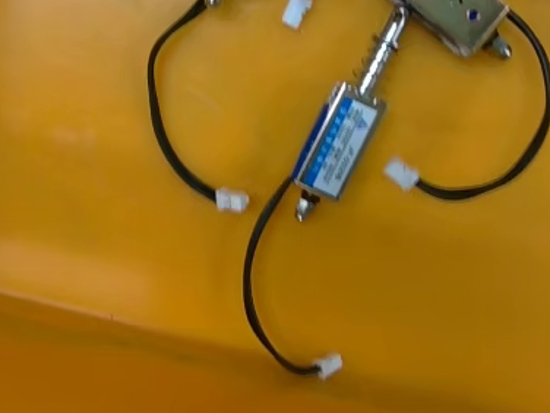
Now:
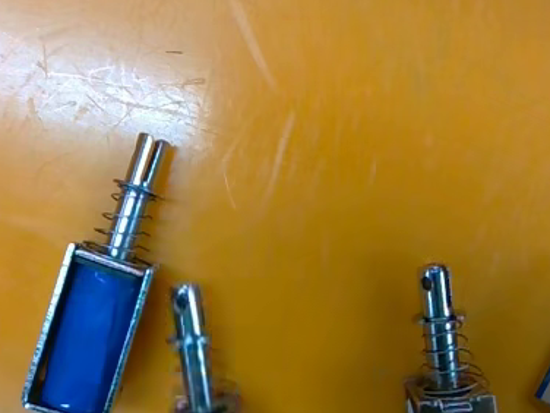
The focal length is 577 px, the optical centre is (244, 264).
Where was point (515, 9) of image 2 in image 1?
out of view
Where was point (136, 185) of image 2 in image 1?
out of view
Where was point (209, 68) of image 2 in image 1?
out of view
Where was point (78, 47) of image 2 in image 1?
out of view
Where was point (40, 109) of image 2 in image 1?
out of view
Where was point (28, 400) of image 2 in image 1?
out of view
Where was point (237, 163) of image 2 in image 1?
out of view
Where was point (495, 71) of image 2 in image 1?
out of view
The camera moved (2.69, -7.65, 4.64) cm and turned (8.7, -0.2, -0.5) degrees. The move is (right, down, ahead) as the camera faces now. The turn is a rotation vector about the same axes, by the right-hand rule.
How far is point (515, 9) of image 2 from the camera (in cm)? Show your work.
Match in image 1: out of view, so can't triangulate
Depth by eye ≈ 10.3 cm
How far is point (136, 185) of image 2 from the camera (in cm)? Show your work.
Match in image 1: out of view, so can't triangulate
Depth by eye ≈ 10.1 cm
